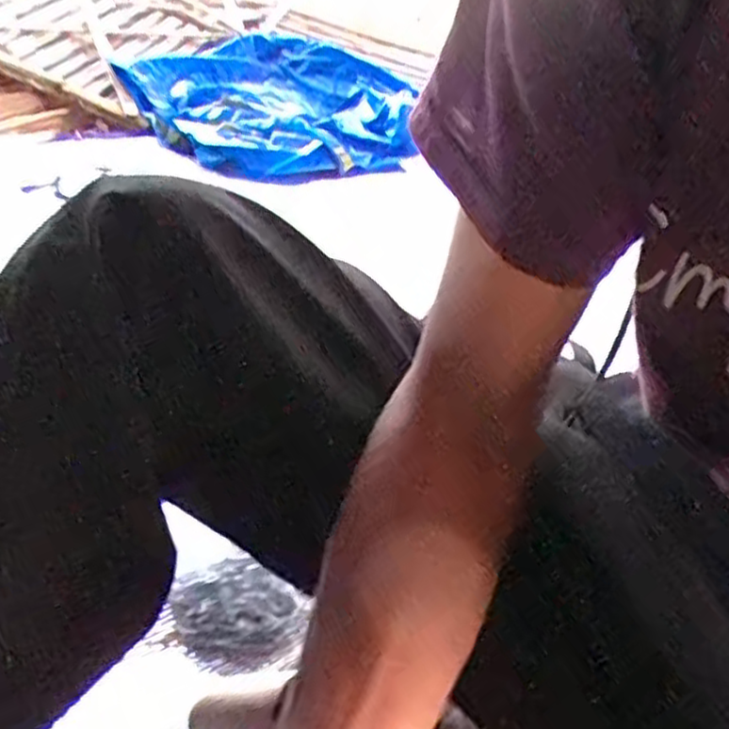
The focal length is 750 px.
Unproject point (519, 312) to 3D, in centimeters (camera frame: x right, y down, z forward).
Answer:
(6.2, -2.1, 30.0)

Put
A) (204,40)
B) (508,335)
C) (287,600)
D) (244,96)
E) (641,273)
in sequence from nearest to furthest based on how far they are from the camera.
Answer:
(641,273) → (508,335) → (287,600) → (244,96) → (204,40)

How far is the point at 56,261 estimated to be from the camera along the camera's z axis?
0.37 metres

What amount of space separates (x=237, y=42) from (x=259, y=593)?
4.367ft

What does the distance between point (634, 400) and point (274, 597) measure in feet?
0.87

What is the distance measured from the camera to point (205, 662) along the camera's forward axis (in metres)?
0.48

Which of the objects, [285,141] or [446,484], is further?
[285,141]

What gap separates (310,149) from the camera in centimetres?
123.9

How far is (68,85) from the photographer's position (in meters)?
1.27

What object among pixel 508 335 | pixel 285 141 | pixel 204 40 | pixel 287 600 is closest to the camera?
pixel 508 335

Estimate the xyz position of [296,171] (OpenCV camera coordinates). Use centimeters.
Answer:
(-11.1, -31.2, 121.5)

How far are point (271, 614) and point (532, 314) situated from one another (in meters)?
0.30

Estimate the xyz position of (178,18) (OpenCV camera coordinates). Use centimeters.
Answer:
(-37.5, -69.7, 150.9)

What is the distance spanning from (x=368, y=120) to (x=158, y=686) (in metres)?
1.07

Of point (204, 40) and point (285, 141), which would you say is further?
point (204, 40)

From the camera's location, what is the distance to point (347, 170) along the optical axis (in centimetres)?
120.8

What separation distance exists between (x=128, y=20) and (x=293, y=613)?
144.1cm

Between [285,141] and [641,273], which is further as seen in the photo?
[285,141]

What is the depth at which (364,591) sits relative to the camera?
1.003 feet

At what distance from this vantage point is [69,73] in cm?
126.4

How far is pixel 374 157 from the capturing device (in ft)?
4.09

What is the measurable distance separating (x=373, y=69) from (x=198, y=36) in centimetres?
37.7

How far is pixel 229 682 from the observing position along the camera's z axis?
0.47 meters
